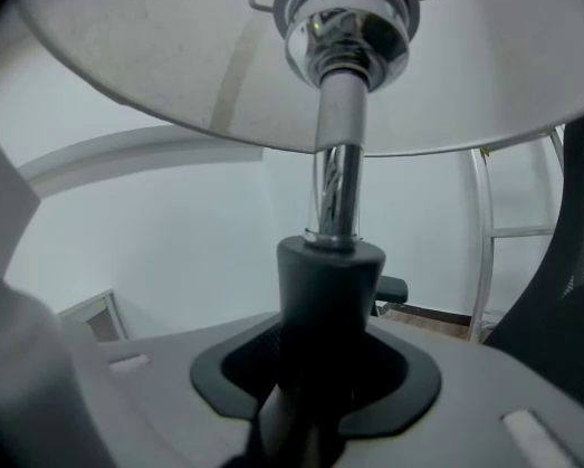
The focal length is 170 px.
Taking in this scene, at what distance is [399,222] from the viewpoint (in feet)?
2.999

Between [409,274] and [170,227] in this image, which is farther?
[409,274]

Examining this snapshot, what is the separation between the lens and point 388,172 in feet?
3.015

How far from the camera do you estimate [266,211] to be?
3.254 ft

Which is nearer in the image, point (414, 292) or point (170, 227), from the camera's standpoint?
point (170, 227)

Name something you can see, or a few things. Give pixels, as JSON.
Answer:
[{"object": "shade", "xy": [160, 50]}, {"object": "chrome stem", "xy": [338, 172]}]

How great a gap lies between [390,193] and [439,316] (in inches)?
33.98

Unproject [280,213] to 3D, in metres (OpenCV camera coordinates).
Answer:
(-0.068, -0.121, 1.011)

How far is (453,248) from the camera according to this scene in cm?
66.5

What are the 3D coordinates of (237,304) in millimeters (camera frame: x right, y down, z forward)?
(-306, 382, 882)

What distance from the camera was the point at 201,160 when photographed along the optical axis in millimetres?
843

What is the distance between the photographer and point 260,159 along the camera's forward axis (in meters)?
0.990

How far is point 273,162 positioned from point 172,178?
57.1cm

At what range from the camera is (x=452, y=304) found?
695 mm

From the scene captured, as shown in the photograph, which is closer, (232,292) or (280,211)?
(232,292)

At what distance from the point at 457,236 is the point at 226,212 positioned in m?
1.260

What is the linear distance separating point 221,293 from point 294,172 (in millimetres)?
834

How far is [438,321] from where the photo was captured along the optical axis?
0.752 m
